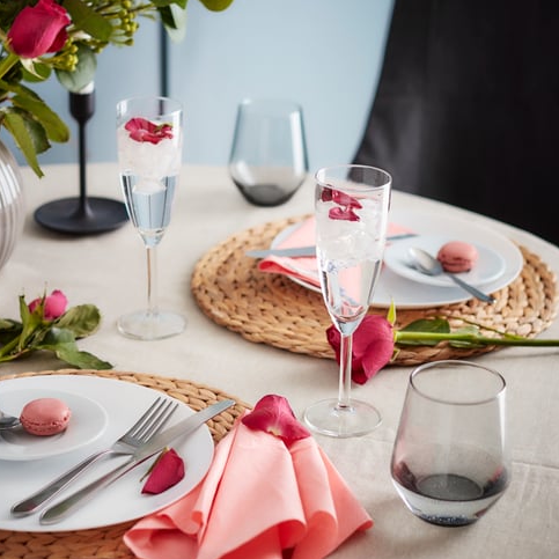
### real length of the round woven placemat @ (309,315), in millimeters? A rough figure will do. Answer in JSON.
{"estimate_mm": 358}

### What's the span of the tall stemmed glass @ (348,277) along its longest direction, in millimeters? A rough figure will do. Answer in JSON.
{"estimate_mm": 217}

